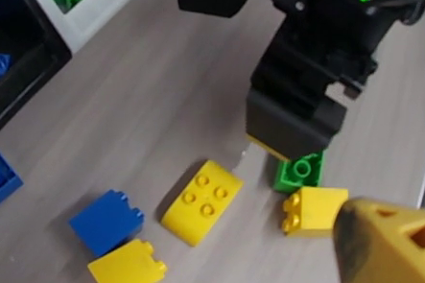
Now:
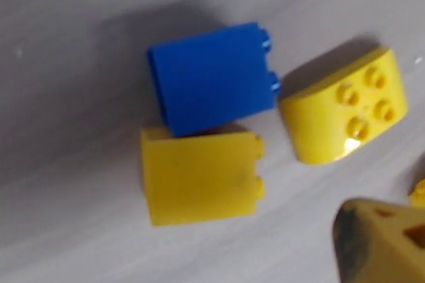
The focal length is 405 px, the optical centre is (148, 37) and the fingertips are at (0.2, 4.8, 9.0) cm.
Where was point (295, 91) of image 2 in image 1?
[167, 212]
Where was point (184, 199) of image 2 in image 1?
out of view
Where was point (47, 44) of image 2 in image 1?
[24, 248]
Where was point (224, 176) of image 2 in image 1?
[135, 264]
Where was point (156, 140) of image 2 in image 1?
[92, 262]
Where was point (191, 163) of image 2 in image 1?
[114, 265]
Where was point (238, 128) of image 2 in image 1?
[129, 239]
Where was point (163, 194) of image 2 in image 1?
out of view
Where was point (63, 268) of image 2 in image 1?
out of view
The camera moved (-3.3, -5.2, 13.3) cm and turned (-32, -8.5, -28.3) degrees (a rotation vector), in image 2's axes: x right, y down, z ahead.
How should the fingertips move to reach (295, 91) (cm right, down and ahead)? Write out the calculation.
In image 1: (167, 212)
Lens distortion: too large to triangulate
Estimated depth: about 16.9 cm
Right of the camera: about 6.5 cm
Down from the camera: about 2.4 cm
Offset = (right, down, depth) - fingertips = (6.5, 2.4, 16.9) - (0.2, 4.8, 9.0) = (6.3, -2.4, 7.9) cm
Between the fingers? no
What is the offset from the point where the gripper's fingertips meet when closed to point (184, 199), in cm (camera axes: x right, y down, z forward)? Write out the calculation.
In image 1: out of view, so can't triangulate
Estimated depth: about 13.1 cm
Right of the camera: about 1.3 cm
Down from the camera: about 5.6 cm
Offset = (right, down, depth) - fingertips = (1.3, 5.6, 13.1) - (0.2, 4.8, 9.0) = (1.1, 0.8, 4.1) cm
Between the fingers? no
